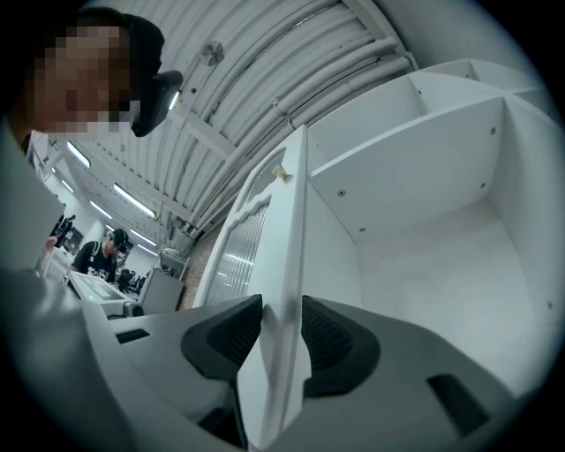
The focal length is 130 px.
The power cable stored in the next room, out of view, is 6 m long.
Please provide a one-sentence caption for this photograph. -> A gripper holds the edge of a white cabinet door in an indoor workspace.
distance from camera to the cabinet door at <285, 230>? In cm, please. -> Around 14.1 centimeters
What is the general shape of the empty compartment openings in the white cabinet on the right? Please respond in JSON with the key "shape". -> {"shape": "rectangular"}
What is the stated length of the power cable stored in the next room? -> The power cable is stated to be 6 m long.
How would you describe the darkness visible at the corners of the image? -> Heavy black vignetting
